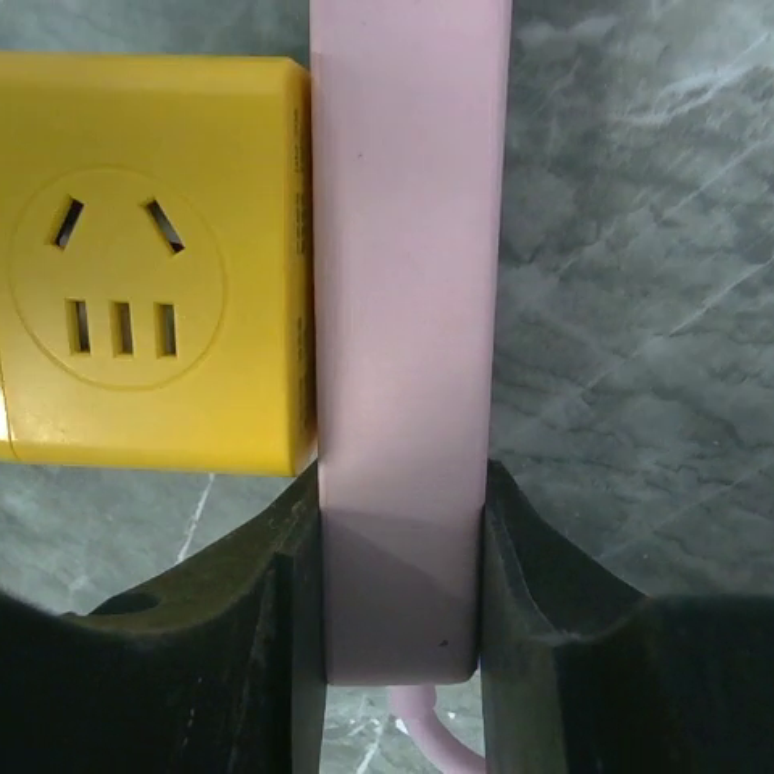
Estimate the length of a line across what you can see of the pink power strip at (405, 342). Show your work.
Physical span ≈ 2.6 cm
Endpoints: (316, 342), (492, 342)
Span in pixels = 492 - 316 = 176 px
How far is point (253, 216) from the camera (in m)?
0.093
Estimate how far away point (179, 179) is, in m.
0.092
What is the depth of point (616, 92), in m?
0.136
